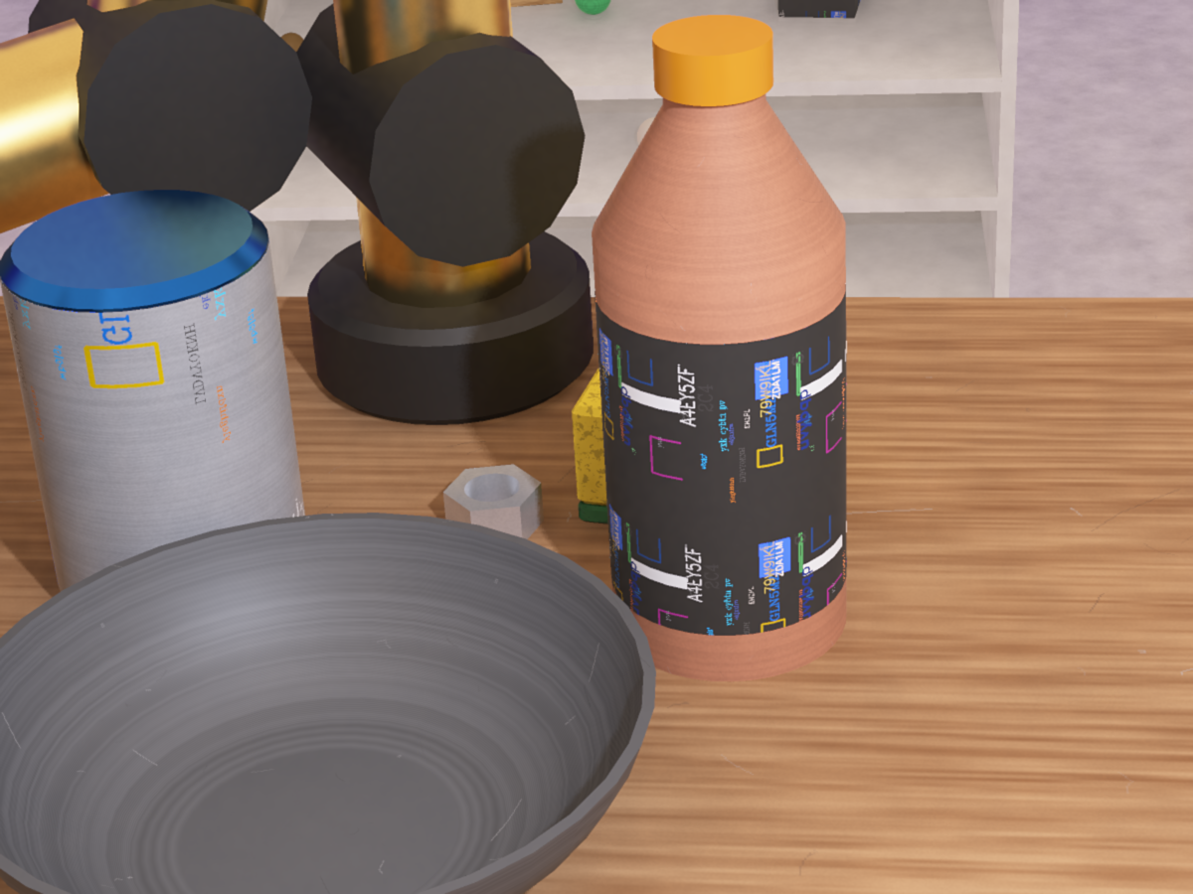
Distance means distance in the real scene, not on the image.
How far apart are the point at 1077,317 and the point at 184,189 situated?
30.8 cm

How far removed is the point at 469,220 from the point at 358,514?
0.469 feet

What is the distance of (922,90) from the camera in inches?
98.53

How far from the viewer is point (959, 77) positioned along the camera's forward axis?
2495 millimetres

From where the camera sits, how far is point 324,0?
2.82m

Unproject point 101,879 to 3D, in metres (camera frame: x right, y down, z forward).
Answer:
(-0.119, 0.104, 0.578)

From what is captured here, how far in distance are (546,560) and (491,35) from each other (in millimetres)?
202

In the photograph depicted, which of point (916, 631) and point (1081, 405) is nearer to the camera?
point (916, 631)

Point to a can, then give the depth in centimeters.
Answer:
[150, 373], 64.2 centimeters

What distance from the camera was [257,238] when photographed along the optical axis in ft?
2.17

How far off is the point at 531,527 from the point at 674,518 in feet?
0.33

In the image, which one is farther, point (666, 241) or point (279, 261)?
point (279, 261)

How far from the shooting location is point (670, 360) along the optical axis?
1.996 feet

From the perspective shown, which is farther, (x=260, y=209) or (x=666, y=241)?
(x=260, y=209)

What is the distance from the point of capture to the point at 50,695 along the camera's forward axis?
0.61 m

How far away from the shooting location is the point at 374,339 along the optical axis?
776 millimetres

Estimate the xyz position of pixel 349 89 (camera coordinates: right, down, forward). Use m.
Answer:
(-0.078, -0.112, 0.756)

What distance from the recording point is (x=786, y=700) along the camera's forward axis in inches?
25.34
